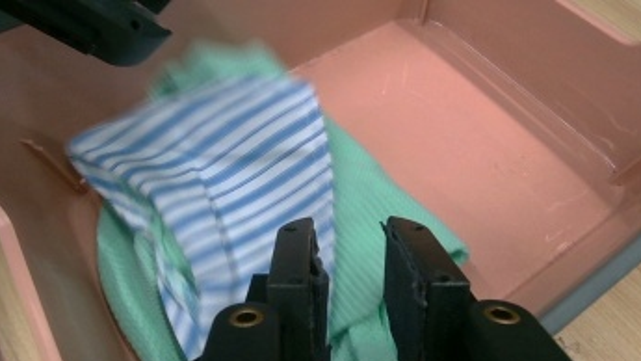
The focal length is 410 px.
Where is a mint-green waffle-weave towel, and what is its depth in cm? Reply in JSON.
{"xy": [370, 200], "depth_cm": 17.6}
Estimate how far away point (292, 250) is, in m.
0.09
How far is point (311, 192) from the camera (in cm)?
17.6
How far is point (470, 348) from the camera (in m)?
0.07
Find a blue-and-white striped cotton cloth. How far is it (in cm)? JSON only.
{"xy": [207, 166], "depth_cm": 17.8}
